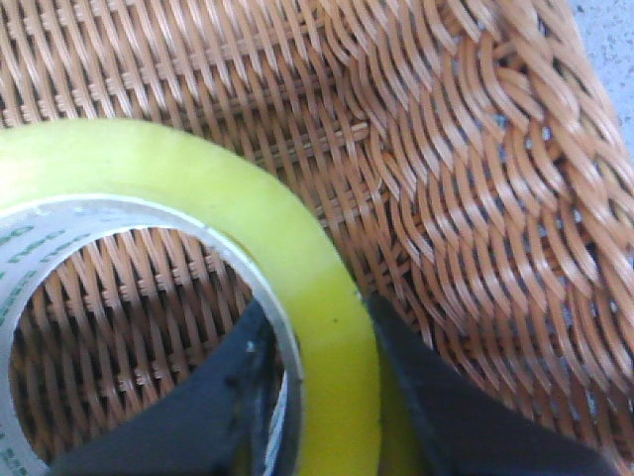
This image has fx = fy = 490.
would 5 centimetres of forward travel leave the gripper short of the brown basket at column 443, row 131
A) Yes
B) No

B

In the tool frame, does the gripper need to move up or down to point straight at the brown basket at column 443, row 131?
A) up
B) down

A

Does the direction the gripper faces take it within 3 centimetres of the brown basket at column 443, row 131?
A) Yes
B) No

B

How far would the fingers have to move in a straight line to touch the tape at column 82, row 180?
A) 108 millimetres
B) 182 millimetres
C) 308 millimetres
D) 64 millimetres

D

